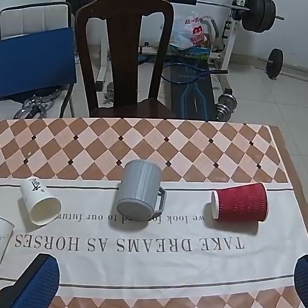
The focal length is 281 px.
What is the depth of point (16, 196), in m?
0.55
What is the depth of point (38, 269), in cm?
9.7
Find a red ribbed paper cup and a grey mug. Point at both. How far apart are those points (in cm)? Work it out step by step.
Red ribbed paper cup: at (241, 202), depth ≈ 54.7 cm
Grey mug: at (139, 196), depth ≈ 51.6 cm
Offset in the image plane ≈ 19.8 cm
Depth offset = 54.7 - 51.6 = 3.1 cm
Total distance = √(offset in the image plane² + depth offset²) = √(19.8² + 3.1²) = 20.0 cm
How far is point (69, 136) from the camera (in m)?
0.68
